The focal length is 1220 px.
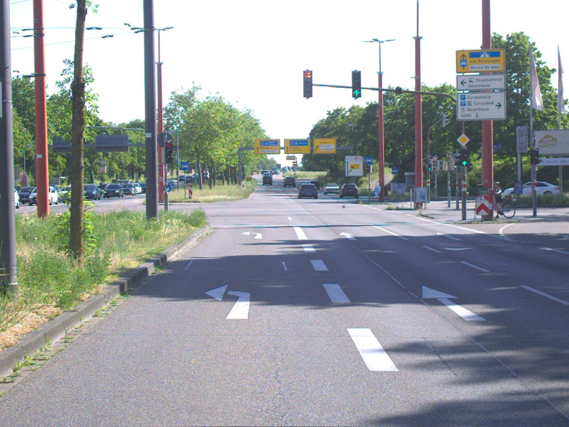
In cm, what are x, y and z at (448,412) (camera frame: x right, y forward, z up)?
(114, 848, -137)

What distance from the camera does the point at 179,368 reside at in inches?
401

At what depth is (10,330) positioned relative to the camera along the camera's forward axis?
10.7 meters

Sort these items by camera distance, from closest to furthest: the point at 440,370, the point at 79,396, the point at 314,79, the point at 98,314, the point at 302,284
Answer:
the point at 79,396, the point at 440,370, the point at 98,314, the point at 302,284, the point at 314,79

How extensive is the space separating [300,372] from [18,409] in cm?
264

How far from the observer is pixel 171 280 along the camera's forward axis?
761 inches

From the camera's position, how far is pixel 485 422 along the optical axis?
8.15 meters

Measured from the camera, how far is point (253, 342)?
39.5 ft

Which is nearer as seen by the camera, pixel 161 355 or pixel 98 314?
pixel 161 355

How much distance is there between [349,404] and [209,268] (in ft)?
46.3

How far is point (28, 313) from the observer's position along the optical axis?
39.4 ft

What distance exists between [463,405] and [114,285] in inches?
341

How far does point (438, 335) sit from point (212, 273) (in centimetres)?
866

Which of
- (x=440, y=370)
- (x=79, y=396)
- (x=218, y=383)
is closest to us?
(x=79, y=396)

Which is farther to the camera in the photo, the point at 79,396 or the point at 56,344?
the point at 56,344

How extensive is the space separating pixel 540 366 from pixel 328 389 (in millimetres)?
2385

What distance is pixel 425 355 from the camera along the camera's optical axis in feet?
36.8

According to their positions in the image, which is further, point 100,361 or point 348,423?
point 100,361

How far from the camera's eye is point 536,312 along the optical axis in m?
15.4

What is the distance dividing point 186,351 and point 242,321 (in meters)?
2.61

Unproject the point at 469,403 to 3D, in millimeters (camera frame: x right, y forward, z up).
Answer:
(1339, 8824, -1360)

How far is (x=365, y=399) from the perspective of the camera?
892 centimetres

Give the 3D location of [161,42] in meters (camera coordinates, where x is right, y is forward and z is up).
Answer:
(-3.23, 31.91, 4.45)
